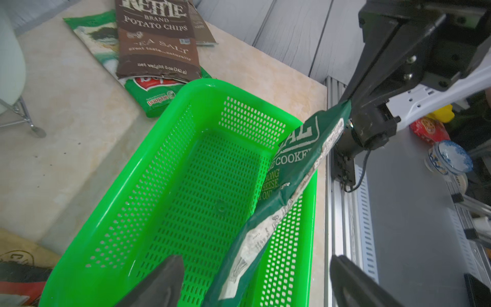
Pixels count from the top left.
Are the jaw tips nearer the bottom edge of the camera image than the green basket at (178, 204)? Yes.
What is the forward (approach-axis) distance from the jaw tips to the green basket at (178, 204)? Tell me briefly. The green basket: 16.8 cm.
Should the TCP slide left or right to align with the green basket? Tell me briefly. left
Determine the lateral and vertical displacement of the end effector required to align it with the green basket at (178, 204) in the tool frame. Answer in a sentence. It's 12.4 cm to the left and 10.3 cm down in the gripper's frame.
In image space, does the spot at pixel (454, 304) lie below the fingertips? Yes.
